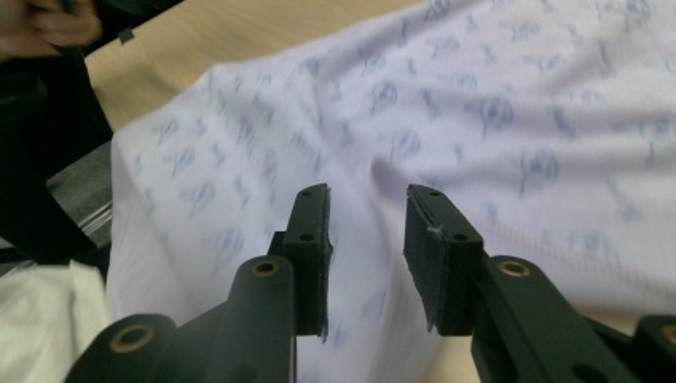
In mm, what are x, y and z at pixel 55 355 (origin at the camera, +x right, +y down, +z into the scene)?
(-183, 106, 223)

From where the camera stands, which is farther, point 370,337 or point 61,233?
point 61,233

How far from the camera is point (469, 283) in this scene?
73 millimetres

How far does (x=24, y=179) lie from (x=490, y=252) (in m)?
0.511

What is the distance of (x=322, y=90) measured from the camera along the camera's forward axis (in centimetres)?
29.4

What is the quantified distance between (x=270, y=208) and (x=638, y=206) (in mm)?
200

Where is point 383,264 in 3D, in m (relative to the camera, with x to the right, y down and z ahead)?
(0.024, 0.038, 0.182)

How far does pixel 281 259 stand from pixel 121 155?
0.295 metres

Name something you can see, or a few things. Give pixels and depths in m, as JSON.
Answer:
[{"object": "cloth", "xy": [479, 102], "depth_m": 0.238}]

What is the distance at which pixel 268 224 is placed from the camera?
0.715 ft

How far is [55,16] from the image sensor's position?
0.299 metres

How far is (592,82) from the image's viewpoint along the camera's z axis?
225 millimetres

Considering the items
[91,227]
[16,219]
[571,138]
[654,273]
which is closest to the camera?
[654,273]

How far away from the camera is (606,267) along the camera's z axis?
15.6cm

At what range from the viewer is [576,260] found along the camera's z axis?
0.161m

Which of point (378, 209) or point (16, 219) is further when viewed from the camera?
point (16, 219)

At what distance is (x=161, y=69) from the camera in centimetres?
40.9

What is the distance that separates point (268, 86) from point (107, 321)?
223 mm
